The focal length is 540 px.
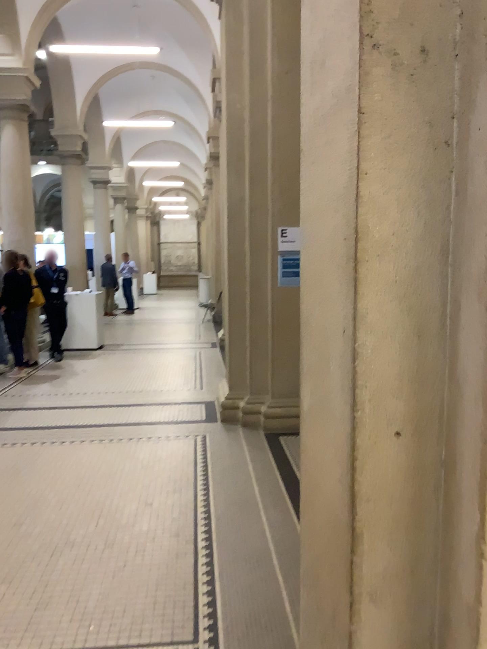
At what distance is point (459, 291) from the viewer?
99 centimetres

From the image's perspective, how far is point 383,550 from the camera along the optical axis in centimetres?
110

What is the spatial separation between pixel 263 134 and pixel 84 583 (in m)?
3.80

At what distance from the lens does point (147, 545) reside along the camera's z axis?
115 inches

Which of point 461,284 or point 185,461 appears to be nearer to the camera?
point 461,284

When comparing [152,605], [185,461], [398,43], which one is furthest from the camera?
[185,461]

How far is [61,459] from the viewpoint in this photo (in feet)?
14.0

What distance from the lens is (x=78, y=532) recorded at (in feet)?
10.0

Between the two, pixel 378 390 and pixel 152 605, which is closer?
pixel 378 390

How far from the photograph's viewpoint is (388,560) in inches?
43.3

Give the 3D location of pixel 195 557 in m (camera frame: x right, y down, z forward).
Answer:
(-0.25, 1.21, 2.78)

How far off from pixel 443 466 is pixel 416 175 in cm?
57

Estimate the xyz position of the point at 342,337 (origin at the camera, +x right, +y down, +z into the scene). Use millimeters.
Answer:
(196, 29, 1085)

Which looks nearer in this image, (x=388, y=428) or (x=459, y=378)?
(x=459, y=378)

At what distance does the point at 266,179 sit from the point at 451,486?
403 cm

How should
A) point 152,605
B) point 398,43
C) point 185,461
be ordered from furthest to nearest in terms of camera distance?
1. point 185,461
2. point 152,605
3. point 398,43

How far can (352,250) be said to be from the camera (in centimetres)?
103

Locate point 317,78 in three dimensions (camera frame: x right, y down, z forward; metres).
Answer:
(0.17, -0.58, 1.30)

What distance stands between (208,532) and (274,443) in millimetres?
1540

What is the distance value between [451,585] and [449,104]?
0.91 m

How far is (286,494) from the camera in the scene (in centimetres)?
353

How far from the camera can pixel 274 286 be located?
482 centimetres

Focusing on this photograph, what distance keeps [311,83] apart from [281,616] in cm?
208
